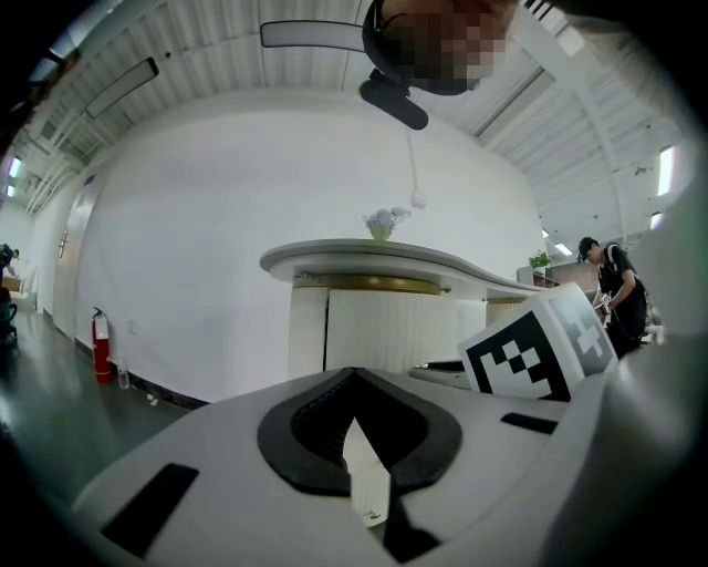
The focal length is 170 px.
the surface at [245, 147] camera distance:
79.2 centimeters
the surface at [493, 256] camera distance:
104.3 centimeters
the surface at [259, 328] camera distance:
71.3 centimeters
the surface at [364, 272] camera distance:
25.4 centimeters
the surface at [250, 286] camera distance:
72.7 centimeters
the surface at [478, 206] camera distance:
107.8 centimeters
